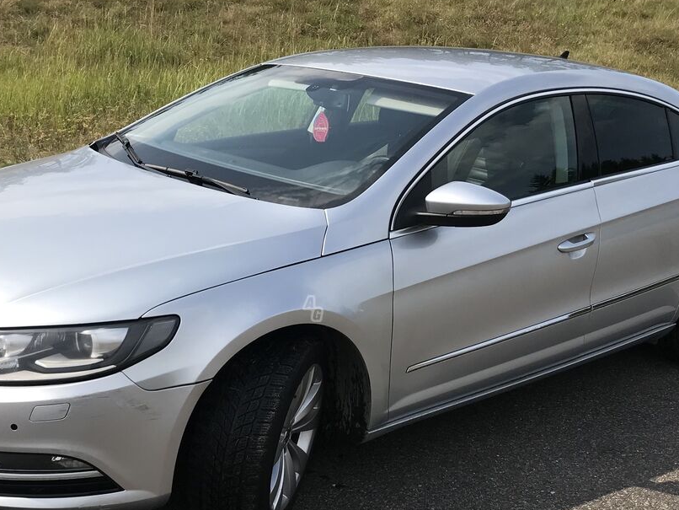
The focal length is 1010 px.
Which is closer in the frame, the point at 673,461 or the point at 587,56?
the point at 673,461

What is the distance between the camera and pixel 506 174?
4.11 m

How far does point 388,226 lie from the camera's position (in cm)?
357

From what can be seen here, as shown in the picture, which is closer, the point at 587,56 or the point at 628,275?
the point at 628,275

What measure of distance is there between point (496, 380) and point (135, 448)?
1693 mm

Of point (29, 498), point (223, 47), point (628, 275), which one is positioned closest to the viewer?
point (29, 498)

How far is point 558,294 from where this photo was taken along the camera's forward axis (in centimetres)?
420

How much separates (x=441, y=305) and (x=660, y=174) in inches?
64.9

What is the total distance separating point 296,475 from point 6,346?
110cm

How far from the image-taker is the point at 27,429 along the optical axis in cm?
280

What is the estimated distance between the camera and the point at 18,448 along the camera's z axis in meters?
2.83

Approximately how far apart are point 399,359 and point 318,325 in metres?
0.42

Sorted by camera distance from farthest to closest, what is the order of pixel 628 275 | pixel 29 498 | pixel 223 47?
1. pixel 223 47
2. pixel 628 275
3. pixel 29 498

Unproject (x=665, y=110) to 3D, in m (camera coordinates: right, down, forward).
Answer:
(1.58, -0.69, 4.98)

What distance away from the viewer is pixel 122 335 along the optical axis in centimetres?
289

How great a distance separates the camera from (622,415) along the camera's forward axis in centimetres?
462

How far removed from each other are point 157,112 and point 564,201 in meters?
1.97

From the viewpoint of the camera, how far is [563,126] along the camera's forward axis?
4.41 metres

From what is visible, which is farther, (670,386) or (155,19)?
(155,19)

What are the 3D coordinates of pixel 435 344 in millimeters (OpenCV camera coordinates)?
(351, 329, 3725)

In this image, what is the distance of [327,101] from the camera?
430cm

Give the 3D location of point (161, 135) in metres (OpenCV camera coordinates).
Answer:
(-0.78, -0.52, 4.46)

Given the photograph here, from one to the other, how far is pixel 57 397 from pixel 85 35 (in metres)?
17.9
